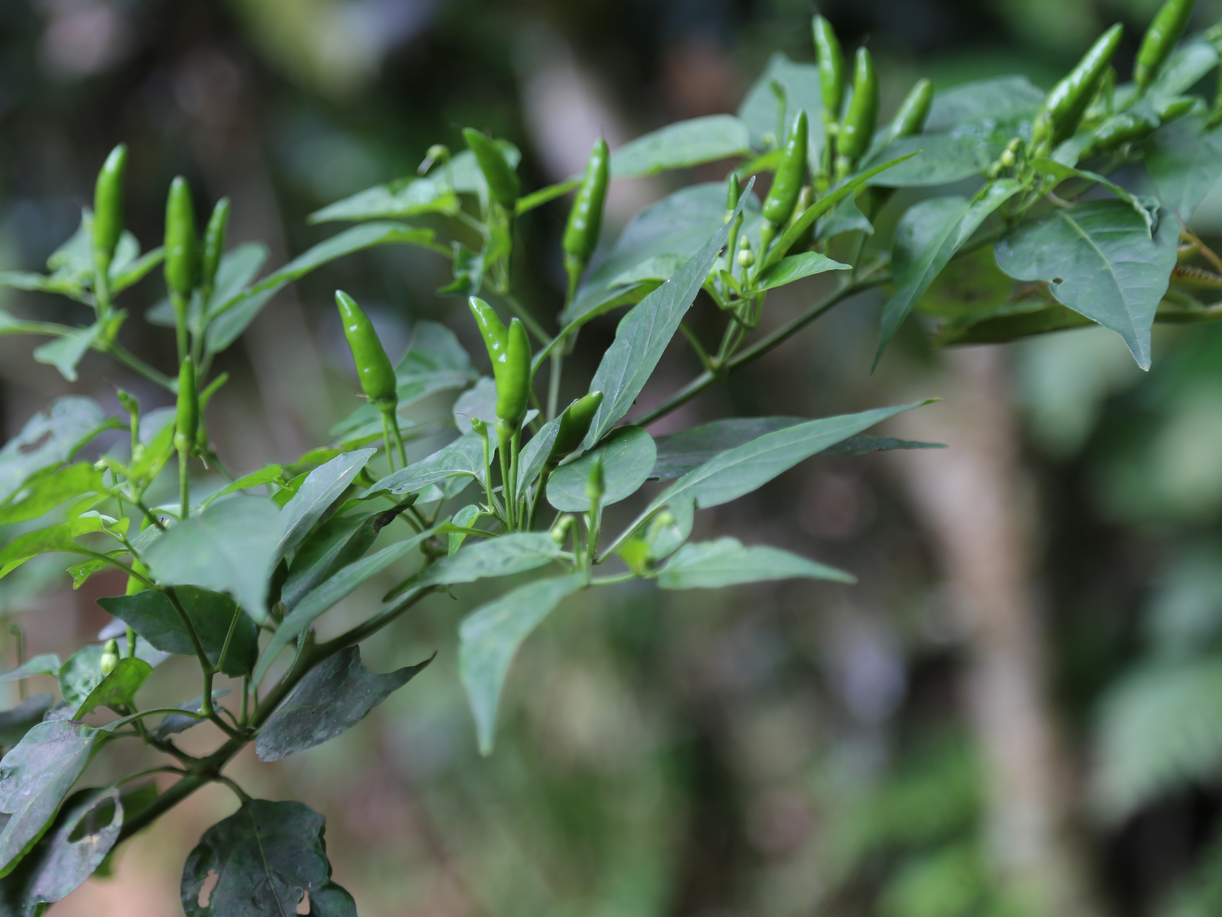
Question: Sanity check: how long is the green chili pepper seen at [587, 215] really?
Answer: 27 millimetres

Question: Find the distance between the green chili pepper seen at [587, 215] and the camera.
Answer: 202 millimetres

Question: So how far away from us is the green leaf seen at [751, 429] in this picture?
Answer: 180 millimetres

